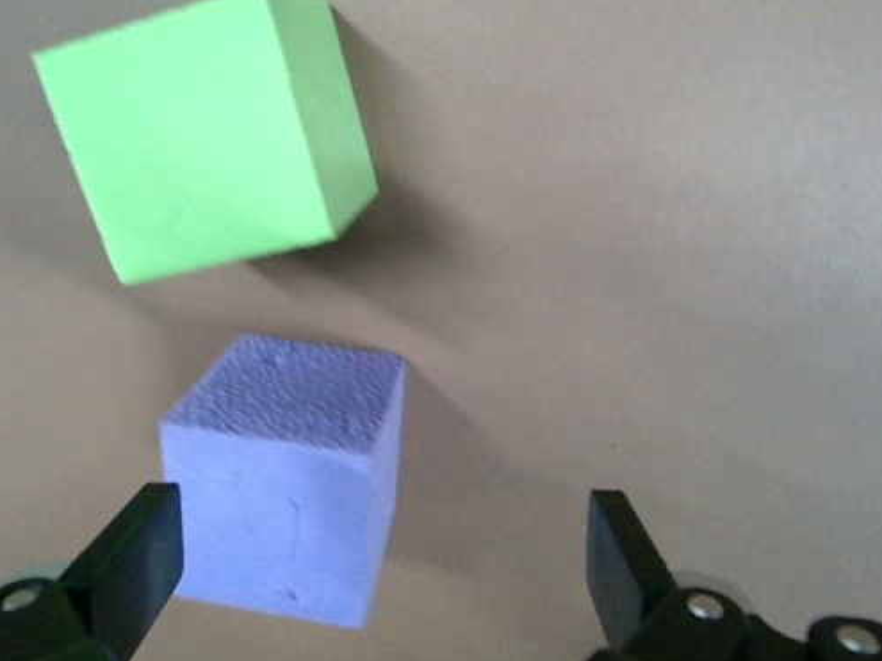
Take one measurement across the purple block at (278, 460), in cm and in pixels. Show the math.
Physical size ≈ 8.4 cm
Endpoints: (259, 610), (294, 340)
Size in the image = √((294 − 259)² + (610 − 340)²) = 272 px
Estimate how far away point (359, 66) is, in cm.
21.5
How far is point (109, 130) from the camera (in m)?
0.165
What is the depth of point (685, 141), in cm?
21.0
